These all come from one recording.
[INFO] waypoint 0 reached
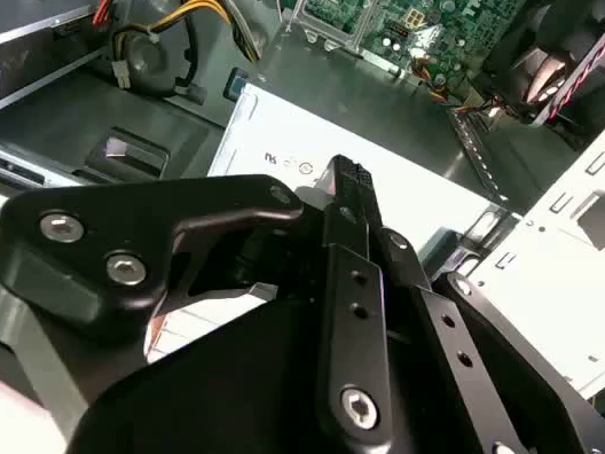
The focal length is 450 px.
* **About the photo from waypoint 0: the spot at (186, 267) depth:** 97 millimeters.
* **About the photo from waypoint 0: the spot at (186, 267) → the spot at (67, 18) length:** 234 millimeters.
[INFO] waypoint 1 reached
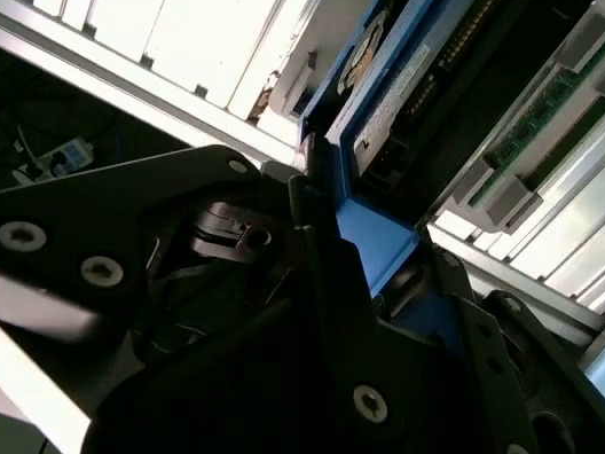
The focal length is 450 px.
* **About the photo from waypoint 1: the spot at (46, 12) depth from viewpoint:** 288 millimeters.
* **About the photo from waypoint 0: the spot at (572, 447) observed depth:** 79 millimeters.
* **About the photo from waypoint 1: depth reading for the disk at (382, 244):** 128 millimeters.
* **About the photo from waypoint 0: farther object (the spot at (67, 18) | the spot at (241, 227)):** The spot at (67, 18).
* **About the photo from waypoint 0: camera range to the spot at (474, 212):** 220 millimeters.
